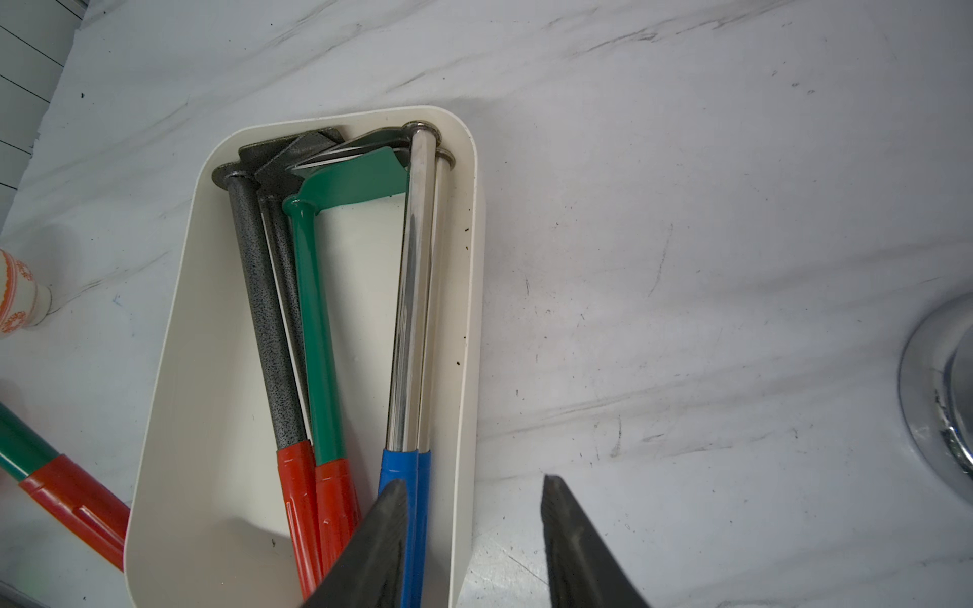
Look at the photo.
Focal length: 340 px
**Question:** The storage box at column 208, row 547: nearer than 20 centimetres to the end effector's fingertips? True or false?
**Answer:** False.

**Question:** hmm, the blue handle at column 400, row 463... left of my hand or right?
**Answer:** Left.

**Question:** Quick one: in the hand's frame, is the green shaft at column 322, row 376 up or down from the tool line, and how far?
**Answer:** 8.9 centimetres down.

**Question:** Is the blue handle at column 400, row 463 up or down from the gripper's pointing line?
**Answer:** Down.

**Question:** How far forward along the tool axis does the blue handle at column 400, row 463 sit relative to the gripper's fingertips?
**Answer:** 10.5 centimetres.

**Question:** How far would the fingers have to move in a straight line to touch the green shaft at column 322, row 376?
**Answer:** 22.7 centimetres.

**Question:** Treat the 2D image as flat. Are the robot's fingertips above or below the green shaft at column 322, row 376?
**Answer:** Below.

